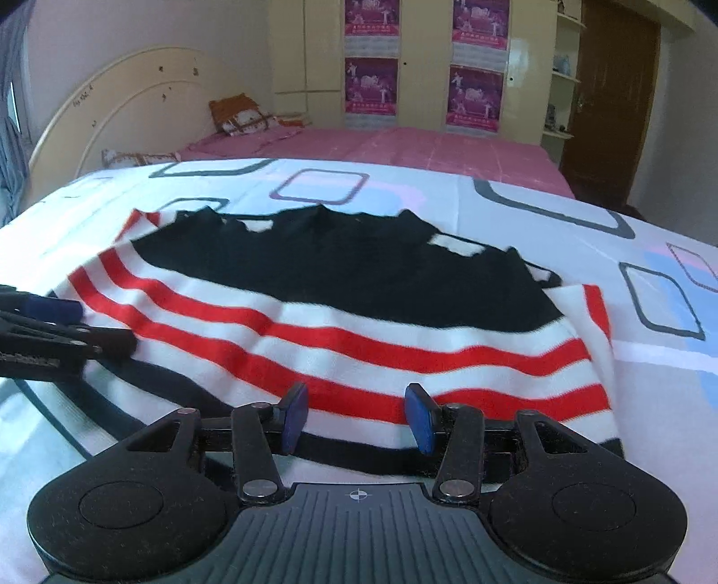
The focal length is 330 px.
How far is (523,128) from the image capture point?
195.9 centimetres

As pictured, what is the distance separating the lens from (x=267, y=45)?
1850 mm

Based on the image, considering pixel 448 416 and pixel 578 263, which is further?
pixel 578 263

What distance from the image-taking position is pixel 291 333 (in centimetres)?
19.4

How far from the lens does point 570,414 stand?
151 millimetres

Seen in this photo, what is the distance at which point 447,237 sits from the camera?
296mm

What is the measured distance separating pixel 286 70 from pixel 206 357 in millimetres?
2640

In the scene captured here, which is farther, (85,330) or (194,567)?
(85,330)

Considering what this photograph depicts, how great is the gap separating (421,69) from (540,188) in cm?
146.0

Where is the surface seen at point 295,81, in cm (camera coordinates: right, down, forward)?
(-47.4, -172.2, 207.3)

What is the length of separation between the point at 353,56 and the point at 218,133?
112.1 centimetres

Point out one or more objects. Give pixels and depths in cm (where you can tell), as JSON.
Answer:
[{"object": "brown door", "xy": [615, 90]}, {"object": "cream headboard", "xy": [112, 103], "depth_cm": 91.8}]

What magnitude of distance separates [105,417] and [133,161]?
1.366 meters

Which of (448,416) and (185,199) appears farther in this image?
(185,199)

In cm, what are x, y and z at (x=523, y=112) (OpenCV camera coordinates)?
(117.2, -141.3, 187.9)

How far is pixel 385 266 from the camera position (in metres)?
0.259

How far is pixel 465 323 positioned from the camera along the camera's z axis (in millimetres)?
207

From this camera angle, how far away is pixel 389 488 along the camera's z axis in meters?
0.059
